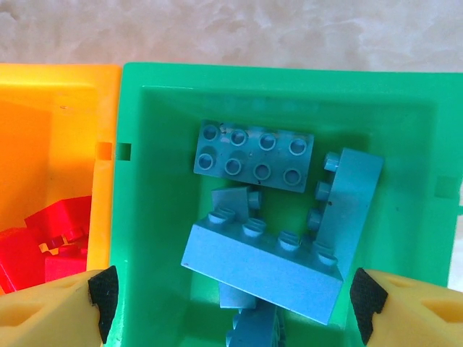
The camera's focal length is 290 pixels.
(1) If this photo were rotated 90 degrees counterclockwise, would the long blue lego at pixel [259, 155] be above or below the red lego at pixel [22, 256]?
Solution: Above
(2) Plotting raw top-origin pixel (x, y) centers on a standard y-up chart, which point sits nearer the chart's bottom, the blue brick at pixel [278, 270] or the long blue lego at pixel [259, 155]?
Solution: The long blue lego
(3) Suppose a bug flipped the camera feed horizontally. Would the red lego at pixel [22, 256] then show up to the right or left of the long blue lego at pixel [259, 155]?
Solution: Right
